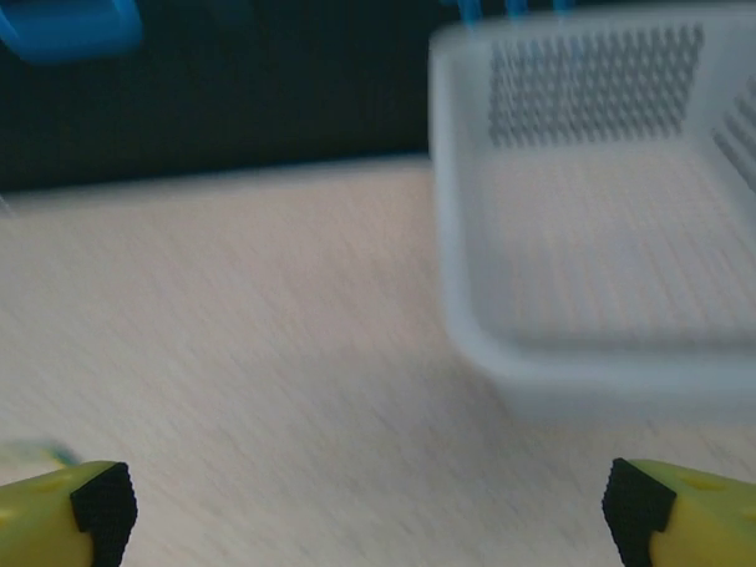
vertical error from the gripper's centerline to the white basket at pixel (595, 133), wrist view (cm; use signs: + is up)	1.7
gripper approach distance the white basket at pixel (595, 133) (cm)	38.8
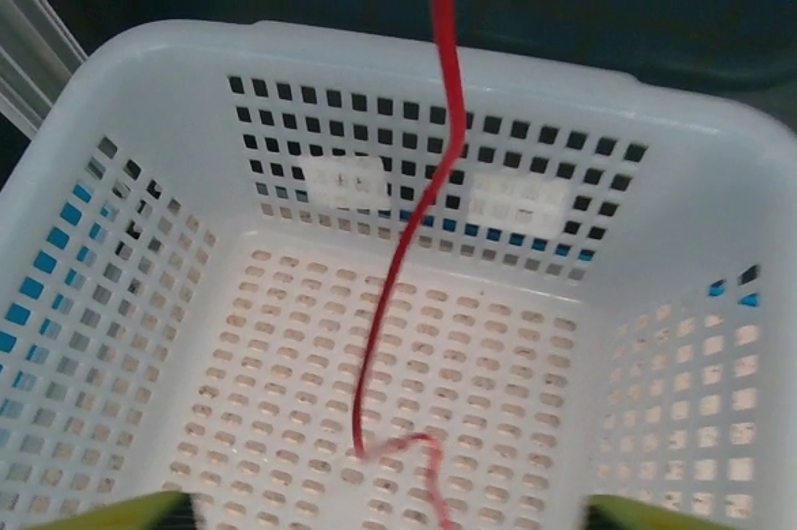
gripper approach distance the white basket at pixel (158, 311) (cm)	15.5
